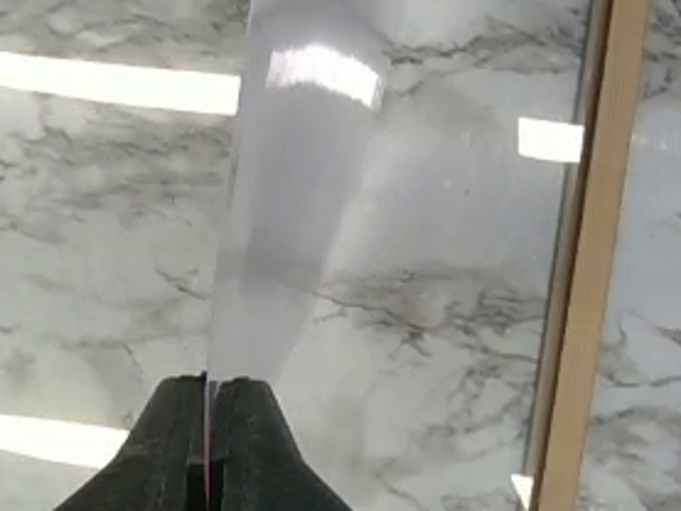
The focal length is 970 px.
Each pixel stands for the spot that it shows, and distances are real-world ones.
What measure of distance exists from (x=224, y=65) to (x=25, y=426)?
0.639 ft

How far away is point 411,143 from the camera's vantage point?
0.435 m

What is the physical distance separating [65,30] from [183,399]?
349 mm

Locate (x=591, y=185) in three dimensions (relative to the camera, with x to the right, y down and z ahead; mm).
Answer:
(108, -30, 431)

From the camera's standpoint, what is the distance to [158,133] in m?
0.439

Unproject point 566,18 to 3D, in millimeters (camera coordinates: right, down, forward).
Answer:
(97, -103, 429)

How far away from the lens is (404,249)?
1.437 feet

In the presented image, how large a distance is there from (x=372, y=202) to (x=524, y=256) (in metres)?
0.072

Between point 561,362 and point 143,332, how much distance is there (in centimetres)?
18.9

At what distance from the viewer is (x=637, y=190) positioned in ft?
1.422

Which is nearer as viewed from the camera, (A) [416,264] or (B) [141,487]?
(B) [141,487]

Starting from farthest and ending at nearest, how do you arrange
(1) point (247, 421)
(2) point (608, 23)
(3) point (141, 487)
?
1. (2) point (608, 23)
2. (1) point (247, 421)
3. (3) point (141, 487)

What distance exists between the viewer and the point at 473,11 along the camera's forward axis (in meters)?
0.431

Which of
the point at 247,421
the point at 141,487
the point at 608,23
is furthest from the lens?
the point at 608,23

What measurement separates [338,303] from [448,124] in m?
0.094

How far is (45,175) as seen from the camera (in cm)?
44.2

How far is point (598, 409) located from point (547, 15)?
175 mm

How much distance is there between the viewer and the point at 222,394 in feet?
0.427

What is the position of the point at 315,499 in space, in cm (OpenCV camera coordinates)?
(-0.2, 2.4, 9.3)

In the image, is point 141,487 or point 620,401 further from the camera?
point 620,401

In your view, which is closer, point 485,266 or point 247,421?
point 247,421

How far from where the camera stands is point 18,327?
0.447m

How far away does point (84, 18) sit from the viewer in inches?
17.20
